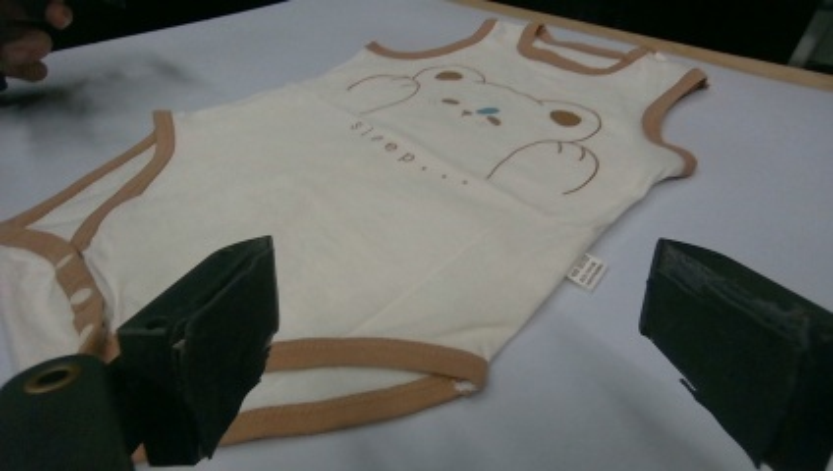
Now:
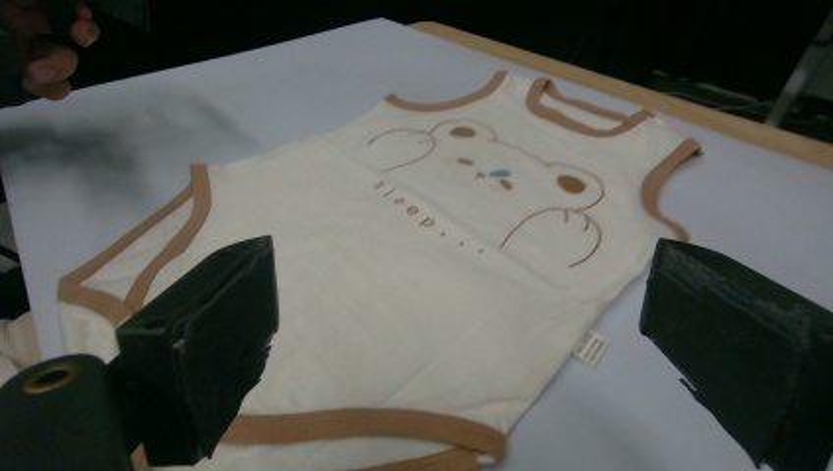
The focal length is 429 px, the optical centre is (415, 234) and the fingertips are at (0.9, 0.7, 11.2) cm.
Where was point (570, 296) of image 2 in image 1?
[564, 221]
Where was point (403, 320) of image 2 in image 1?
[376, 250]
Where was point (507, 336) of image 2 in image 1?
[493, 262]
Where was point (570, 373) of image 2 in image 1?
[564, 297]
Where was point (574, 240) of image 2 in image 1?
[569, 169]
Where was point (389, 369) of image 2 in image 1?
[358, 299]
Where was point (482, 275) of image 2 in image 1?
[466, 205]
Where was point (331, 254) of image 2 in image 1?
[299, 190]
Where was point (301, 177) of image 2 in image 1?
[273, 121]
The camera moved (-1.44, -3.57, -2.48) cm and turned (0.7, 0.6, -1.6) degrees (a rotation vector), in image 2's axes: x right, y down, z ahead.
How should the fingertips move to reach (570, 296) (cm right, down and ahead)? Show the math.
Same point in image 1: (564, 221)
Lens distortion: small
Corrected for the turn = (564, 221) rotated by (-0.7, -0.6, 1.6) degrees = (559, 230)
Parallax in y = 230 - 296 = -66 px
Pixels from centre = 230 - 234 = -4 px
Depth = (focal length · move down - pixels from centre · move ahead) / parallax = (429 · (-3.57) - (-4) · (-2.48)) / (-66) = (-1531.53 - 9.92) / (-66) = -1541.45 / (-66) = 23.4 cm
Right of the camera = (x - centre x) · depth / focal length = (570 - 415) · 23.4 / 429 = 8.5 cm
Down from the camera = (y - centre y) · depth / focal length = (296 - 234) · 23.4 / 429 = 3.4 cm
Offset = (right, down, depth) - fingertips = (8.5, 3.4, 23.4) - (0.9, 0.7, 11.2) = (7.6, 2.7, 12.2) cm
Would closing now pinch that exact spot? no
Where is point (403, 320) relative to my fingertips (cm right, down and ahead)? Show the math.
Same point in image 1: (376, 250)
Lens distortion: small
Corrected for the turn = (376, 250) rotated by (-0.7, -0.6, 1.6) degrees = (371, 254)
Parallax in y = 254 - 320 = -66 px
Pixels from centre = 254 - 234 = 20 px
Depth = (focal length · move down - pixels from centre · move ahead) / parallax = (429 · (-3.57) - 20 · (-2.48)) / (-66) = (-1531.53 - (-49.6)) / (-66) = -1481.93 / (-66) = 22.5 cm
Right of the camera = (x - centre x) · depth / focal length = (403 - 415) · 22.5 / 429 = -0.6 cm
Down from the camera = (y - centre y) · depth / focal length = (320 - 234) · 22.5 / 429 = 4.5 cm
Offset = (right, down, depth) - fingertips = (-0.6, 4.5, 22.5) - (0.9, 0.7, 11.2) = (-1.5, 3.8, 11.3) cm
Would closing now pinch that exact spot? no
